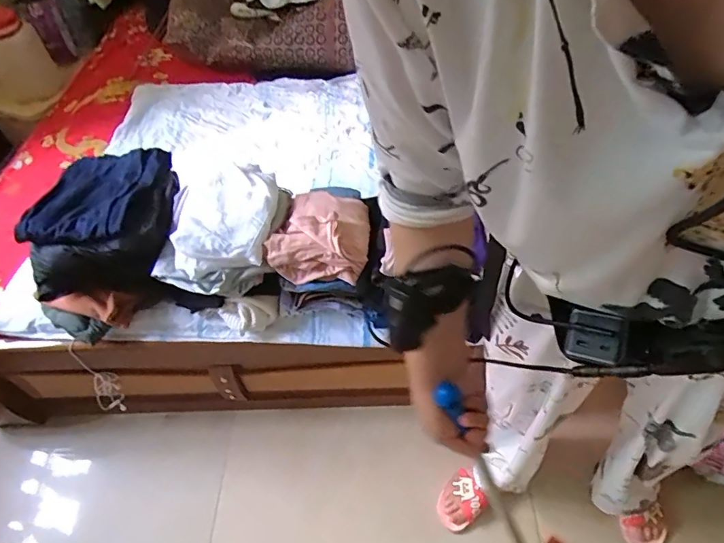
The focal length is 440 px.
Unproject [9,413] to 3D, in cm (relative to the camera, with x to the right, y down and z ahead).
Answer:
(-93.5, 37.7, 115.0)

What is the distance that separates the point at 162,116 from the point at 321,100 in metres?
0.538

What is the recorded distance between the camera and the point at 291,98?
59.39 inches

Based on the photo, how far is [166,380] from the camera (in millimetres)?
1114

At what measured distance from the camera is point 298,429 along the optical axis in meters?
1.267

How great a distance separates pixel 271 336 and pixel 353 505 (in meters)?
0.564

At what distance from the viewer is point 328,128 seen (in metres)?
1.396

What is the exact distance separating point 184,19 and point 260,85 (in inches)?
11.97

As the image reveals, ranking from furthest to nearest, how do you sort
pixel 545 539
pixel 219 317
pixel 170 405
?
pixel 170 405 → pixel 545 539 → pixel 219 317

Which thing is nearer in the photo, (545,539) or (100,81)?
(545,539)

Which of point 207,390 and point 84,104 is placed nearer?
point 207,390

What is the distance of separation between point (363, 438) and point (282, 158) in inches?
34.03

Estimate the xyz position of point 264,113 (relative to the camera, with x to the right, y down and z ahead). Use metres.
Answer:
(-0.326, -0.526, 1.474)

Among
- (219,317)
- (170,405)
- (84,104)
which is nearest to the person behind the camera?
(219,317)

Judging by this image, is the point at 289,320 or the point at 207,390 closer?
the point at 289,320

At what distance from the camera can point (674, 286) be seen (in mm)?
357

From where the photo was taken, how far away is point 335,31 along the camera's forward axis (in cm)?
146.8

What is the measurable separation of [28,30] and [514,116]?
5.651 ft

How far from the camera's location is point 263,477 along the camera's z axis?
46.24 inches

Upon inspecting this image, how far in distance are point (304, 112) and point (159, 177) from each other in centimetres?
64.2

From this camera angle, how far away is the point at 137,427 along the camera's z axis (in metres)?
1.328

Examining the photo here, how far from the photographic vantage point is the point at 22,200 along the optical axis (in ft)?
4.126

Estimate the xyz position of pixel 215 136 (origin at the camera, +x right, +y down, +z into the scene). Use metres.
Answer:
(-0.475, -0.435, 1.421)
